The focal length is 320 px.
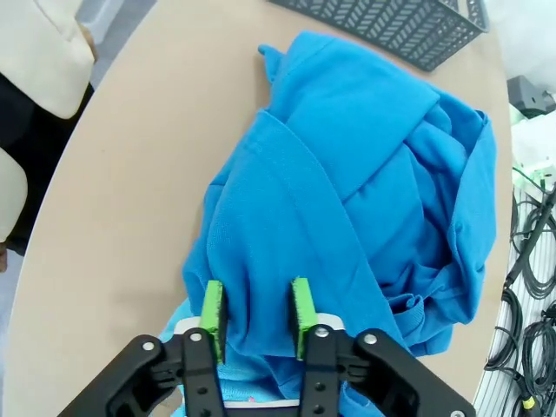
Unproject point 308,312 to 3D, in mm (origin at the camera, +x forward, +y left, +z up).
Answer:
(127, -13, -43)

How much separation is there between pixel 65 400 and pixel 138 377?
10.64 inches

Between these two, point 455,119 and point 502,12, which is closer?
point 455,119

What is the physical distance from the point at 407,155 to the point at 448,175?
34 millimetres

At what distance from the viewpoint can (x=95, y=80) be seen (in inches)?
47.25

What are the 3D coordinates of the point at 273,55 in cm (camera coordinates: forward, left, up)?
(33.0, 0.4, 17.6)

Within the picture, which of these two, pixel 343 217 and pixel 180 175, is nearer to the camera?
pixel 343 217

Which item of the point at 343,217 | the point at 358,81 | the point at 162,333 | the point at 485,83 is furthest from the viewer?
the point at 485,83

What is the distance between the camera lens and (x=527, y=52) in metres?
1.23

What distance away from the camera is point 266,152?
0.17 meters

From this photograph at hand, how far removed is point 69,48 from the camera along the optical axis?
0.34m

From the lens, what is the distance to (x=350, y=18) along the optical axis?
0.36 meters

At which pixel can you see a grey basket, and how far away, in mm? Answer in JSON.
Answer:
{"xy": [390, 25], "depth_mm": 345}

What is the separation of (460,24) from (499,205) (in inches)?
10.54

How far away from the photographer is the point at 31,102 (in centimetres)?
29.3

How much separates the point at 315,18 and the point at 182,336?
1.385 feet

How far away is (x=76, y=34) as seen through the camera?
13.46 inches

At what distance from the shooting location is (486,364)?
1.578ft
